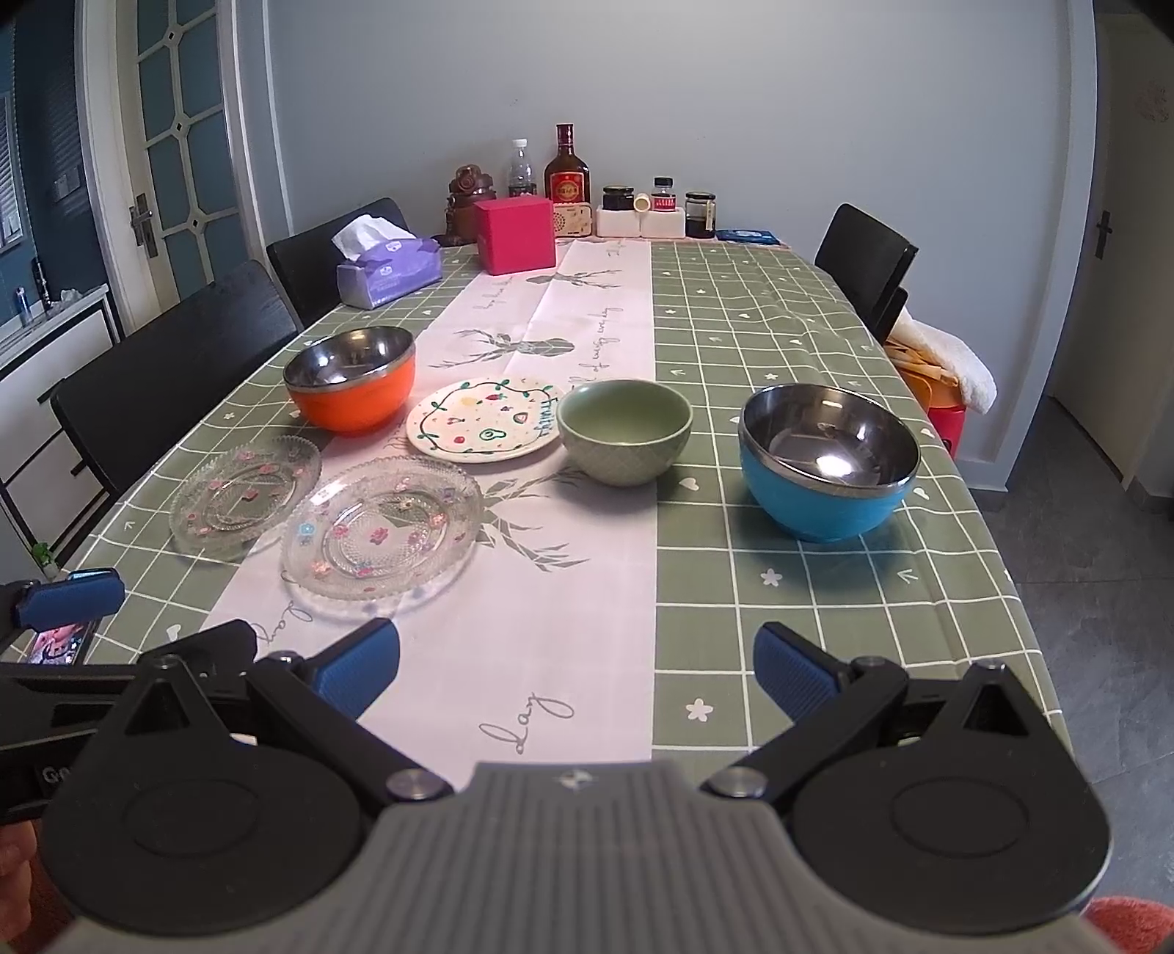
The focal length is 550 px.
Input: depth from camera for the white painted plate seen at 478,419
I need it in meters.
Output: Approx. 0.482 meters.
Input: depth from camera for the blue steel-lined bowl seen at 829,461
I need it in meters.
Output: Approx. 0.361 meters.
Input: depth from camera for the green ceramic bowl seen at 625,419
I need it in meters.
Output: Approx. 0.433 meters.
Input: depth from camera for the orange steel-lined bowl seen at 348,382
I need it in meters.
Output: Approx. 0.419 meters.
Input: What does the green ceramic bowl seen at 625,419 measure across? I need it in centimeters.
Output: Approx. 8.7 centimeters.
